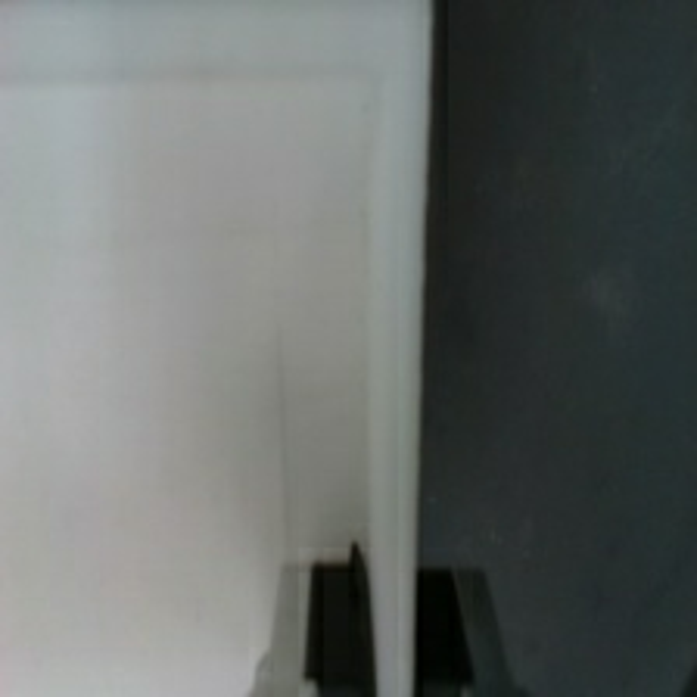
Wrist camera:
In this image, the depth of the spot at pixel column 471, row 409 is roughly 18.9cm.
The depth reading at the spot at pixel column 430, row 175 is 16.0cm.
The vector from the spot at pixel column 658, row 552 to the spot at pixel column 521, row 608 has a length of 5.9cm.
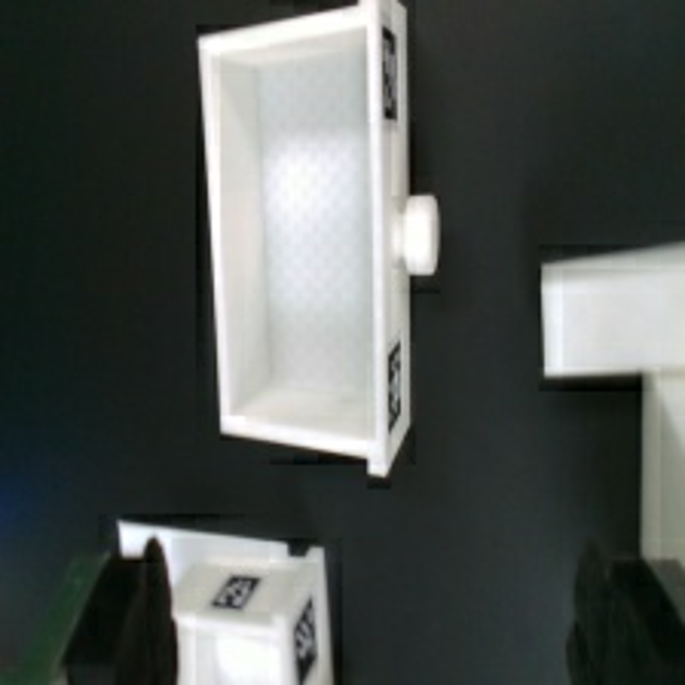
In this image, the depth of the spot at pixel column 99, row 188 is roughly 30.4cm.
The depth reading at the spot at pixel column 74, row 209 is 31.4cm.
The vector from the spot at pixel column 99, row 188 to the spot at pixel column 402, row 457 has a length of 21.1cm.
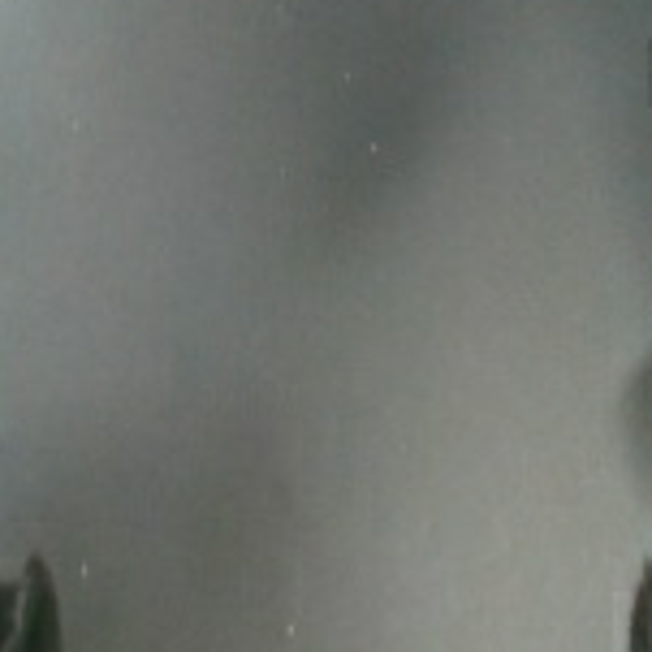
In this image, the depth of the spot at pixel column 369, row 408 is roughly 14.1cm.
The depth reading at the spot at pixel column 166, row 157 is 13.0cm.
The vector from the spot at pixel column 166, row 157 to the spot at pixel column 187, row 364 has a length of 2.3cm.
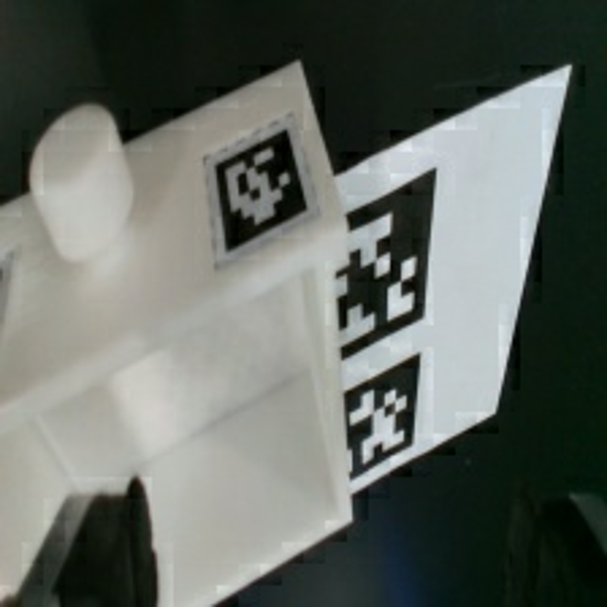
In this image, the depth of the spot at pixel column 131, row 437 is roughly 16.8cm.
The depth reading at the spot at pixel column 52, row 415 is 15.2cm.
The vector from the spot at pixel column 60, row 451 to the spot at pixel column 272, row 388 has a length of 8.0cm.
